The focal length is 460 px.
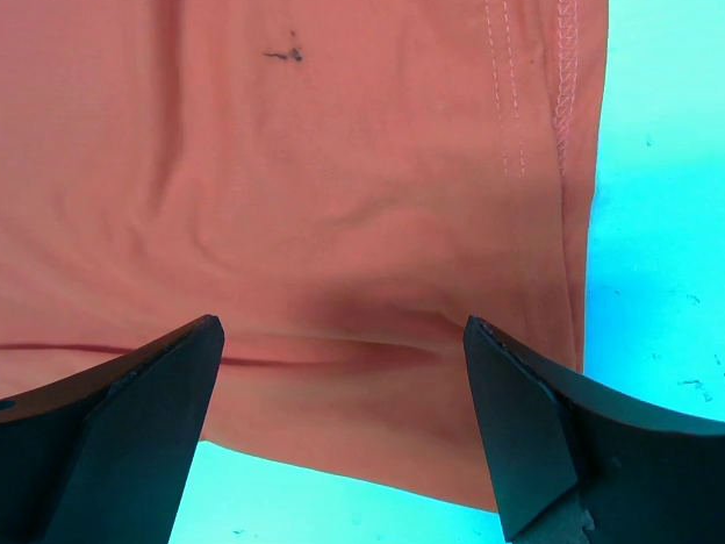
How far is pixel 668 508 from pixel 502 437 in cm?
5.6

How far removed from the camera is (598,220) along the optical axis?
7.05 inches

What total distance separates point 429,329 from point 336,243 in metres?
0.057

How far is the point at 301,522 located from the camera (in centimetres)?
25.8

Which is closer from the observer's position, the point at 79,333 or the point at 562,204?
the point at 562,204

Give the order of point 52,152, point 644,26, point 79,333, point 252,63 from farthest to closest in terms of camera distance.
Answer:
1. point 79,333
2. point 52,152
3. point 252,63
4. point 644,26

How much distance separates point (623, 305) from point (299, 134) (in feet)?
0.502

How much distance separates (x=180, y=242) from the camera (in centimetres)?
22.2

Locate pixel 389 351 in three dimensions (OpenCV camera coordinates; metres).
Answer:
(0.013, 0.037, 0.214)

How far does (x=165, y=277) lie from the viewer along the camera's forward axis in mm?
229

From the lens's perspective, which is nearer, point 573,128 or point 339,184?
point 573,128

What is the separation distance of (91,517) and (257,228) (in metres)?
0.147

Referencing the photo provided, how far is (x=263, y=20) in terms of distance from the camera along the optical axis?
0.608ft

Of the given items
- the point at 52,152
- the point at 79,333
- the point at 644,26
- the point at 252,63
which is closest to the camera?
the point at 644,26

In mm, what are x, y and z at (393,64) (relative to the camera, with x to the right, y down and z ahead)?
(12, -82, 179)

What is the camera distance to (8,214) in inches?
9.39

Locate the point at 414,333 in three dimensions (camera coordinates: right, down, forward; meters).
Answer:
(0.024, 0.028, 0.209)

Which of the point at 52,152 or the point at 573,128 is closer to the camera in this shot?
the point at 573,128

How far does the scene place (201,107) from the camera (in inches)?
7.88

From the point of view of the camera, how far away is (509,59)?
170 mm

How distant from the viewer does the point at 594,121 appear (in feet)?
0.556

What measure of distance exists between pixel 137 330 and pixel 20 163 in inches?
4.02

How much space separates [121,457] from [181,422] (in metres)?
0.029
